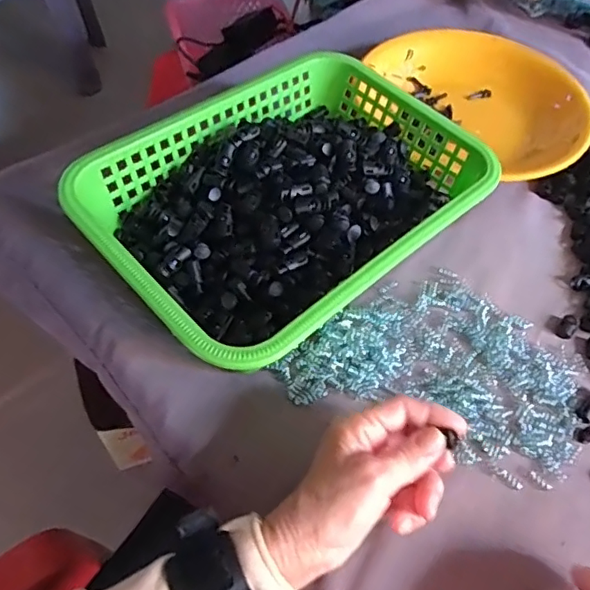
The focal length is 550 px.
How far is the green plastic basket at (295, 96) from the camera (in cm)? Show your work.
Edges: (145, 305), (411, 95)
True size ≈ 27.9 cm
Size in the image = √((411 - 145)² + (305 - 95)²) = 339 px
Depth = focal length × true size / size in the image = 550 × 27.9 / 339 = 45.3 cm
